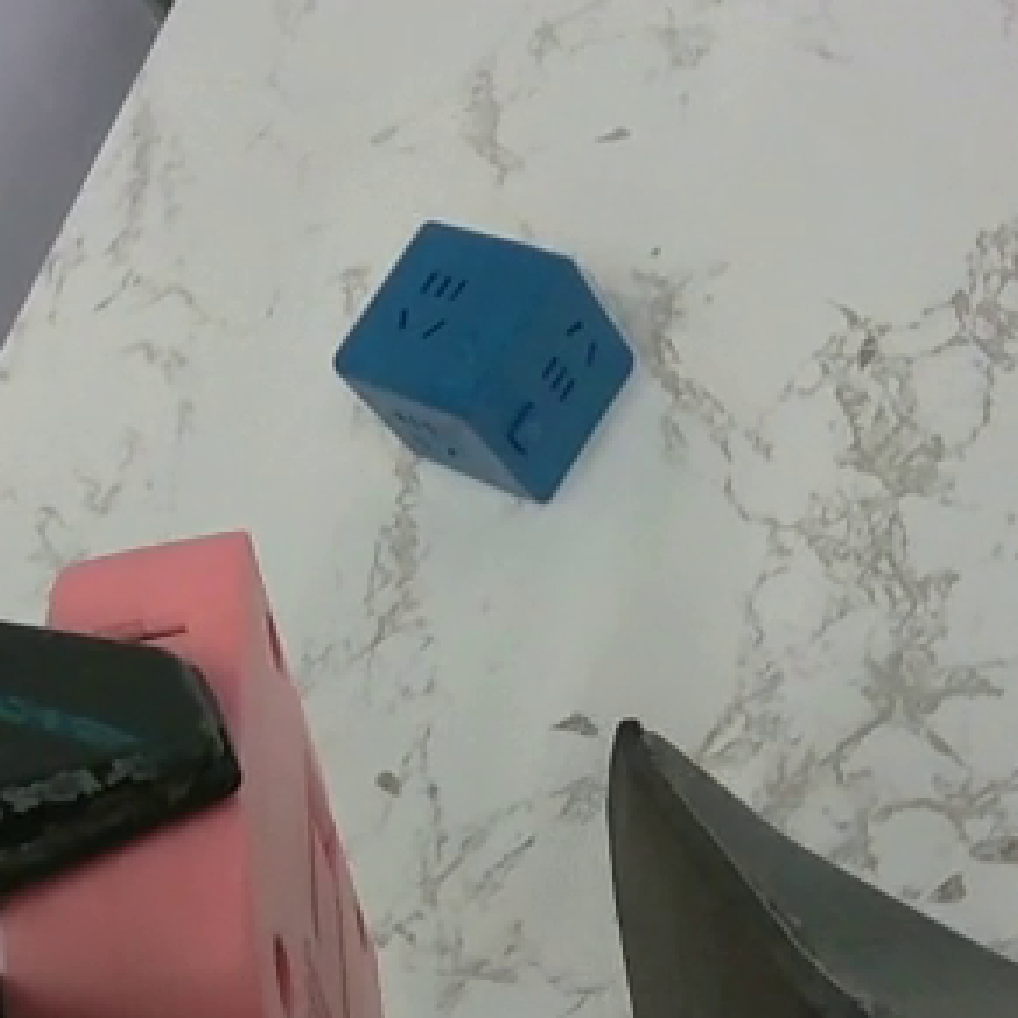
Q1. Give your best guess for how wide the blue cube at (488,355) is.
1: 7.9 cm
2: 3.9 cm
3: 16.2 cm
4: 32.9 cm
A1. 1: 7.9 cm

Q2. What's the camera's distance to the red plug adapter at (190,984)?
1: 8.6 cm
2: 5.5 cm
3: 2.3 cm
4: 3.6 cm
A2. 1: 8.6 cm

